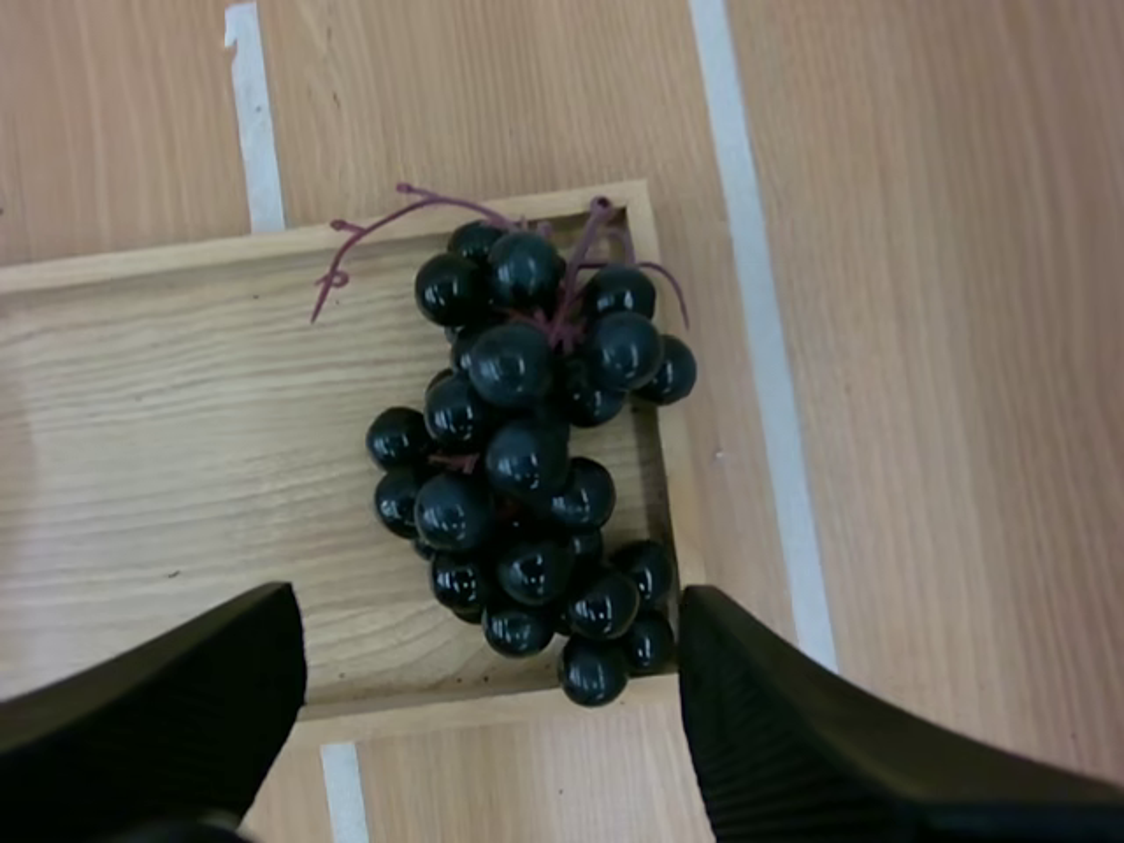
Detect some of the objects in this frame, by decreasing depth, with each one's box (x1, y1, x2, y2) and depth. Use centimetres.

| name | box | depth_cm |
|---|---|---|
| wooden tray | [0, 183, 706, 710] | 22.8 |
| black grape bunch | [313, 184, 697, 706] | 17.8 |

